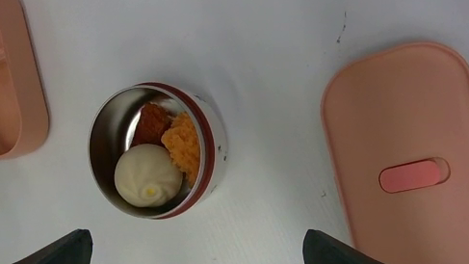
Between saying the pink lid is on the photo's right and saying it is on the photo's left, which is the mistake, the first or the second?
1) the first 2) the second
2
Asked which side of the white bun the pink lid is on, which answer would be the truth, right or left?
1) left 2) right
2
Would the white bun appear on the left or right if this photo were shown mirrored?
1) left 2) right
2
